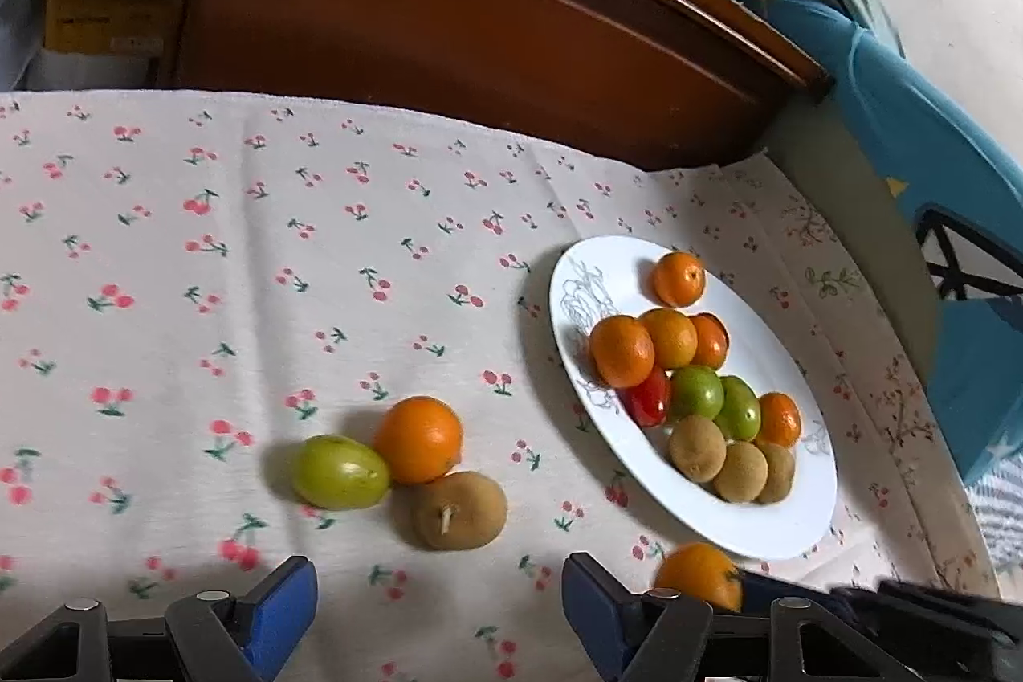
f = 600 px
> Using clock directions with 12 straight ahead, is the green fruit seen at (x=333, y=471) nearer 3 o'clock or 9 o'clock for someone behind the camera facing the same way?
9 o'clock.
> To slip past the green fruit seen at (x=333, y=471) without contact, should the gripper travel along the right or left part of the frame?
Right.
